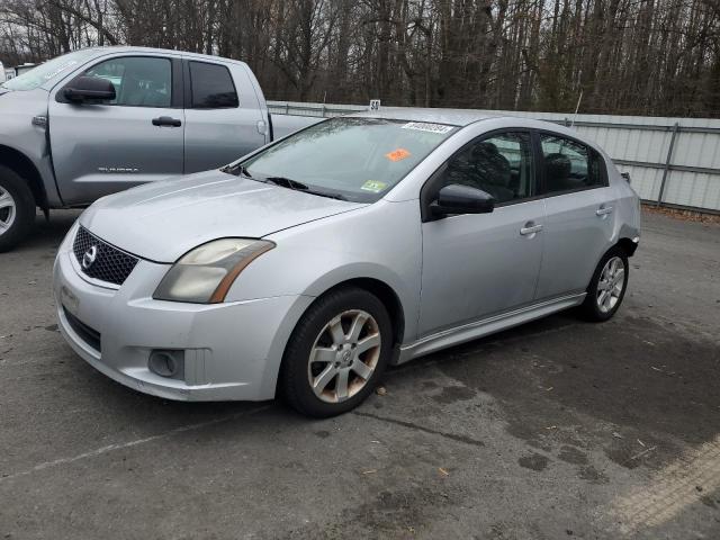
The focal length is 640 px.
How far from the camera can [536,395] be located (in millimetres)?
3854

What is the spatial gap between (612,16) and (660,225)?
8742mm

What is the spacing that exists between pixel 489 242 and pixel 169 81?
12.8ft

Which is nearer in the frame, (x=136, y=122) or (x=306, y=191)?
(x=306, y=191)

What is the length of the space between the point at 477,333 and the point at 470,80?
19237 millimetres

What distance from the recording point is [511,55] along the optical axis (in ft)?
65.9

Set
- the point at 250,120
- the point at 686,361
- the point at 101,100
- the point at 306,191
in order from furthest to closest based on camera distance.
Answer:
1. the point at 250,120
2. the point at 101,100
3. the point at 686,361
4. the point at 306,191

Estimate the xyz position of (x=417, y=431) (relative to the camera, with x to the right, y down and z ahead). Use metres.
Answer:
(0.30, 0.82, 3.29)

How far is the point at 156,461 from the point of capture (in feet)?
9.25

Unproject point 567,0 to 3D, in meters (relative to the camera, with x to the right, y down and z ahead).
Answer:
(5.92, -7.69, 18.41)

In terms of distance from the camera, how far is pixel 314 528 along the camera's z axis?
2.49 m

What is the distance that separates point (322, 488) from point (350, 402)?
2.22 ft

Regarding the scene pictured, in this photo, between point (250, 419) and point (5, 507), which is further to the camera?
point (250, 419)

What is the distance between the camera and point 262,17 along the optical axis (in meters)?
32.7

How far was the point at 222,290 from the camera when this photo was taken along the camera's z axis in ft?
9.27

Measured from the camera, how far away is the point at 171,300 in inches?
111

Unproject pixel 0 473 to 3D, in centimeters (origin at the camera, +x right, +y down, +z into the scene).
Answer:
(-148, 84, 265)

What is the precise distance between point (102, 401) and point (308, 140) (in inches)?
85.1

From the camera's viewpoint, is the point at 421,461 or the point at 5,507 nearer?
the point at 5,507

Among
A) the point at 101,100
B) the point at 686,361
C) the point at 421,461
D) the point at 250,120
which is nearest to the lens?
the point at 421,461

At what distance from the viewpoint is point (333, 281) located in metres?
3.07

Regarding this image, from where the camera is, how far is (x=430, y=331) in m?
3.71

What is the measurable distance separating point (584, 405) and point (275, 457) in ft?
6.24
